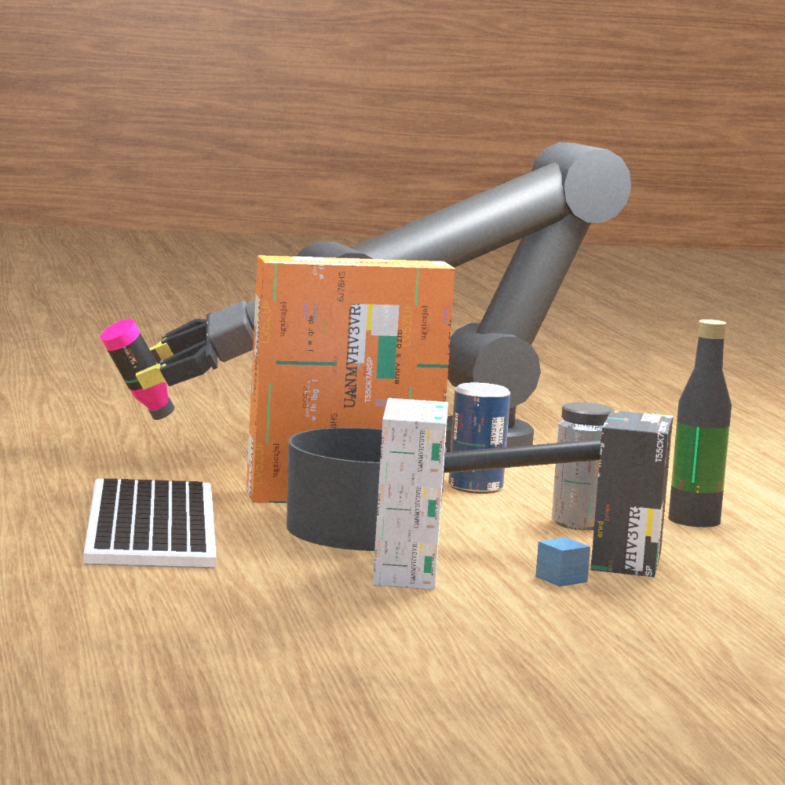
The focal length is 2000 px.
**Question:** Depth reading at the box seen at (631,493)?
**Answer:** Depth: 2.04 meters.

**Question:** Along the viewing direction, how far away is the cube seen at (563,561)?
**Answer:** Approximately 2.00 meters.

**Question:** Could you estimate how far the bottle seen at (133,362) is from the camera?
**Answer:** About 2.38 meters from the camera.

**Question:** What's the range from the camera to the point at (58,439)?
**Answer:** Depth: 2.51 meters.

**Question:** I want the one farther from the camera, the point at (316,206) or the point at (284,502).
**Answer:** That would be the point at (316,206).

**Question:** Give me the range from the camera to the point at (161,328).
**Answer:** About 3.37 meters.

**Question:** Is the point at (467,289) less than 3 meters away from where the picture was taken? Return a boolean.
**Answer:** False

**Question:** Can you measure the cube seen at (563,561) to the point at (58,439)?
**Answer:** About 0.79 meters apart.

